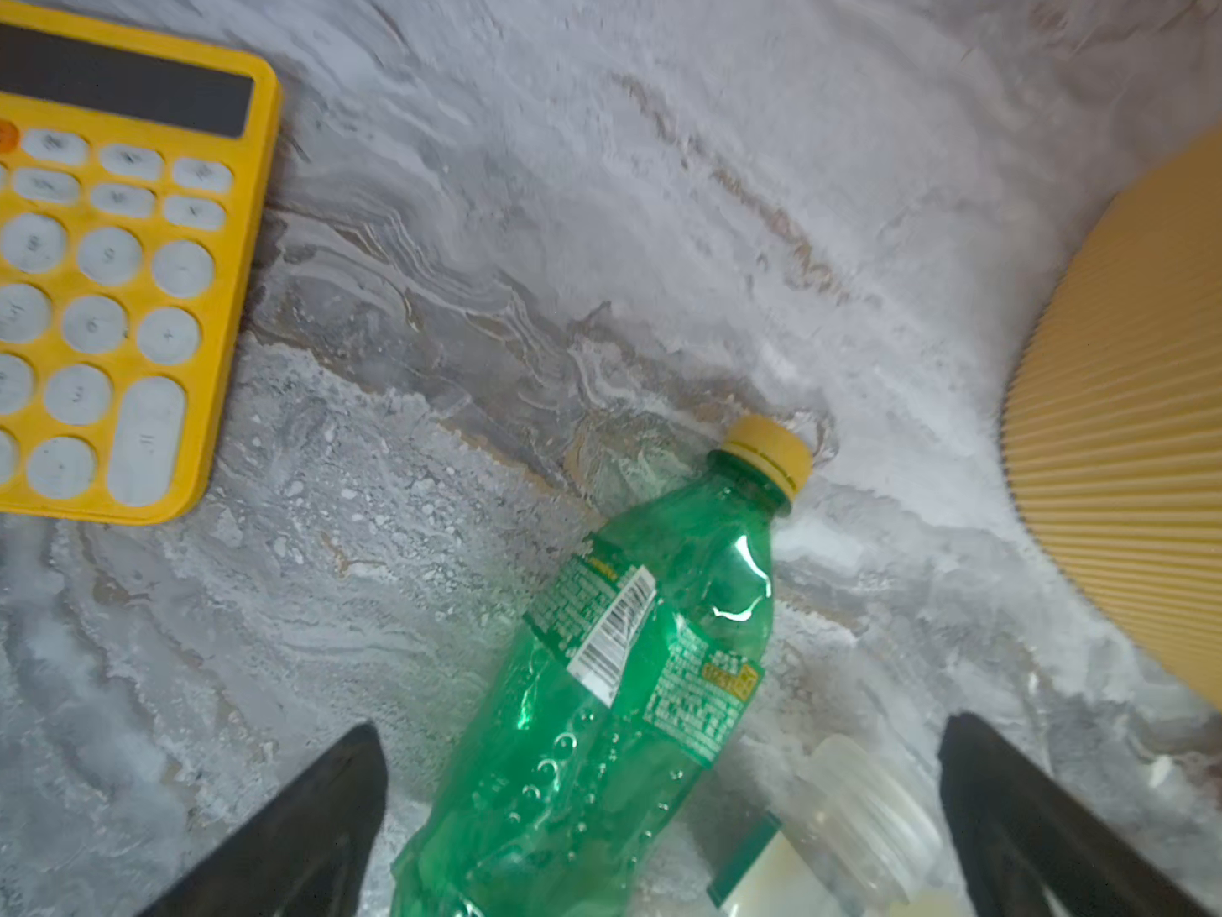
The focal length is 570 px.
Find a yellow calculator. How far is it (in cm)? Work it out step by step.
Position in the image: (54, 334)
Edge pixels: (20, 511), (115, 24)
Size in pixels = sqrt((115 - 20)**2 + (511 - 24)**2) = 496 px
True size ~ 14.0 cm
Depth = focal length * true size / size in pixels = 570 * 14.0 / 496 = 16.1 cm
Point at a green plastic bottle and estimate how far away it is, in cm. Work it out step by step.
Position in the image: (620, 694)
Edge pixels: (519, 634), (722, 743)
Size in pixels = sqrt((722 - 519)**2 + (743 - 634)**2) = 230 px
True size ~ 6.6 cm
Depth = focal length * true size / size in pixels = 570 * 6.6 / 230 = 16.4 cm
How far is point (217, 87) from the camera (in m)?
0.177
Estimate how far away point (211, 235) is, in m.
0.172
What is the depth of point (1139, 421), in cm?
17.5
